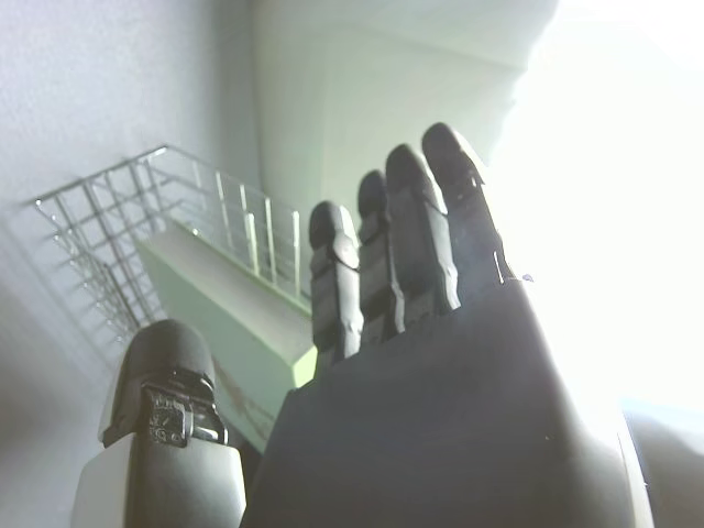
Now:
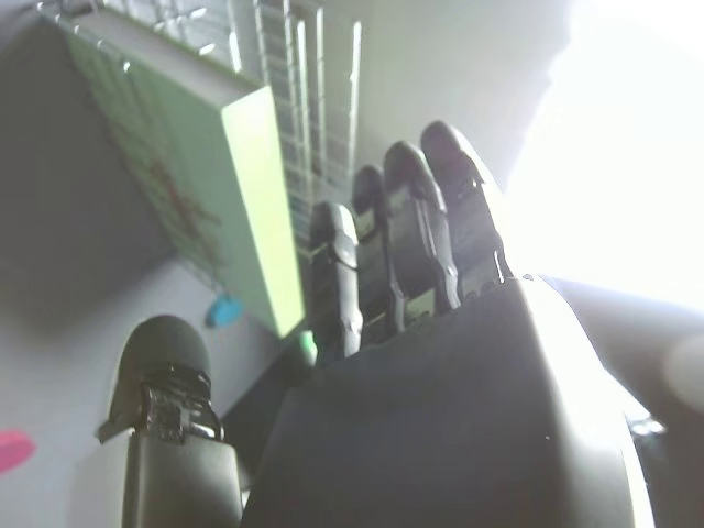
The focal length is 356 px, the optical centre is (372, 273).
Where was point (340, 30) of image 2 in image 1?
[295, 175]
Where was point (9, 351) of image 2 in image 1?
out of view
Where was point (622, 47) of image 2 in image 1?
[516, 201]
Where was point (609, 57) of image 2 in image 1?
[508, 207]
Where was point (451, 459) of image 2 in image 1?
on the gripper
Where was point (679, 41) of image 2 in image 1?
[558, 198]
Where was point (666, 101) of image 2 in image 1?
[557, 238]
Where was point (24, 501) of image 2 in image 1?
out of view
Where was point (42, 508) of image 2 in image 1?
out of view
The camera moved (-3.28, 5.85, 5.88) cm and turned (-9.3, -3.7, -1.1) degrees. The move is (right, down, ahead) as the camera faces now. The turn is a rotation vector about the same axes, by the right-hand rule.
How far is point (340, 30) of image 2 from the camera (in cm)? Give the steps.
Match in image 1: (295, 175)
Lens distortion: small
Corrected for the turn = (295, 175) rotated by (9.3, 3.7, 1.1) degrees = (317, 110)
Shift in y = 110 - 30 = 80 px
Pixels from centre = 110 - 273 = -163 px
Depth = (focal length * move down - pixels from centre * move ahead) / shift = (356 * 5.85 - (-163) * 5.88) / 80 = (2082.6 - (-958.44)) / 80 = 3041.04 / 80 = 38.0 cm
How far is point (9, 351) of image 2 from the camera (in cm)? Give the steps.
Match in image 1: out of view, so can't triangulate
Depth by eye ≈ 30.1 cm
